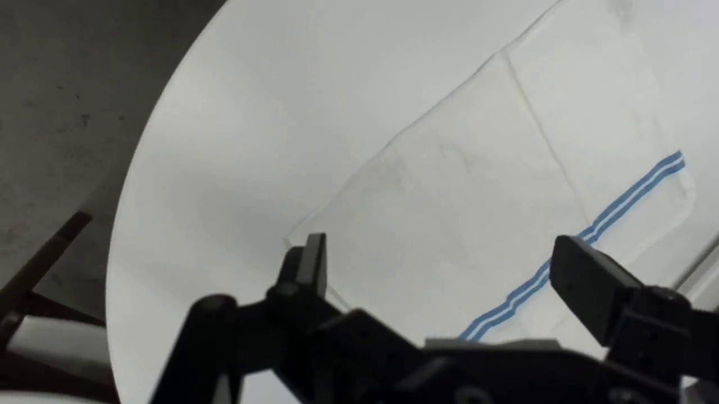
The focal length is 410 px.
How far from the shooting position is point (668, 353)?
0.286ft

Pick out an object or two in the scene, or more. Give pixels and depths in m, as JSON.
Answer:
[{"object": "towel", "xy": [438, 208], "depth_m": 0.421}]

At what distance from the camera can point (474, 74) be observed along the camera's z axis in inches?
15.38

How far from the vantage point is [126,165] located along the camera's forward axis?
1.00m

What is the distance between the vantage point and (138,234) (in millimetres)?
357

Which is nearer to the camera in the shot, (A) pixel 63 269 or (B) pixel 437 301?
(B) pixel 437 301

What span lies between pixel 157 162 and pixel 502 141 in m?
0.32

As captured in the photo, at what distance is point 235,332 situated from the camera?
9.9 centimetres

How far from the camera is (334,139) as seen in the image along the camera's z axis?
37.5 cm

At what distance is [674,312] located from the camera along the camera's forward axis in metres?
0.11

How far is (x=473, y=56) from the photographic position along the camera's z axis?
0.39 meters

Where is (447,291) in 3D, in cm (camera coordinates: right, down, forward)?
(9.4, 9.6, 45.2)

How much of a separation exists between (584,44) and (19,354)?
84.3 centimetres

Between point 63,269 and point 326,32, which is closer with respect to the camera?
point 326,32

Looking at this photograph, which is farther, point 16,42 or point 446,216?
point 16,42

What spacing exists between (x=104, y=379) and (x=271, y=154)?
1.852 ft

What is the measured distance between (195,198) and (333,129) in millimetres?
136

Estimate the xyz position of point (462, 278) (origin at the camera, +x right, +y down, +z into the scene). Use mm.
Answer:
(109, 81, 451)
